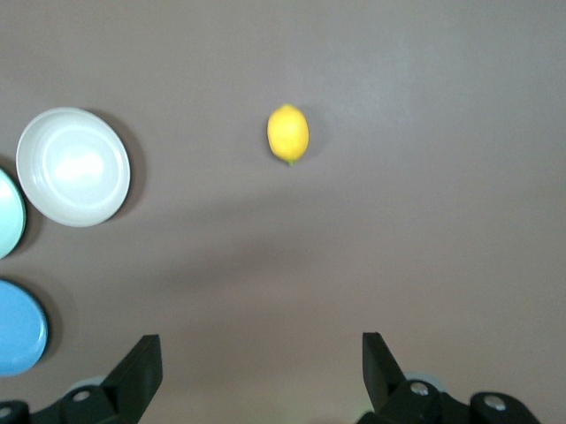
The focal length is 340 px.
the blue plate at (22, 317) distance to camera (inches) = 25
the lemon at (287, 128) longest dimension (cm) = 9
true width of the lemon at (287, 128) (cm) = 6
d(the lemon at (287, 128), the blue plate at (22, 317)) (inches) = 24
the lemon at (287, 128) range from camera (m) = 0.51
